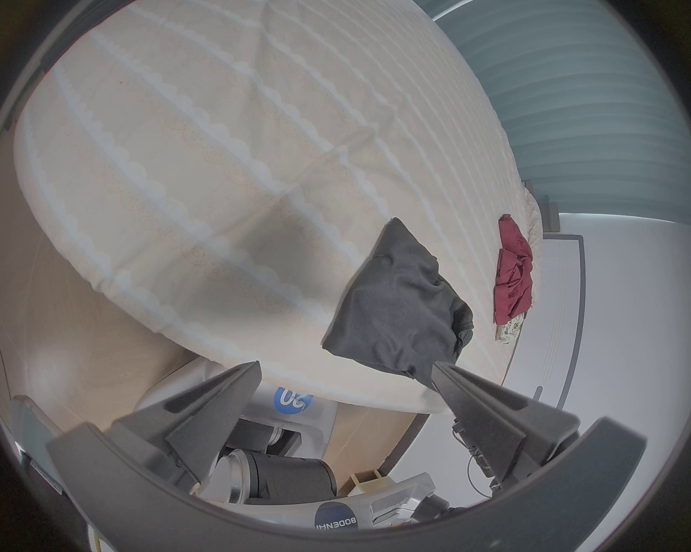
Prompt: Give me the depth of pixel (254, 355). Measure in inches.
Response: Pixel (254, 355) sits about 6.3 inches away.

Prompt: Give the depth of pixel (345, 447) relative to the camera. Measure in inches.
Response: Maybe 31.2 inches.

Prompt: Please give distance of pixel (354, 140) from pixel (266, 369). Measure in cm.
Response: Around 27.6 centimetres.

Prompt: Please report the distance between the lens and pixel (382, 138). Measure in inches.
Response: Maybe 8.6 inches.

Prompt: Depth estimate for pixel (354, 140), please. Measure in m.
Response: Roughly 0.197 metres from the viewpoint.

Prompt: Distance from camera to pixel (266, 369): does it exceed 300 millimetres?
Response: Nope

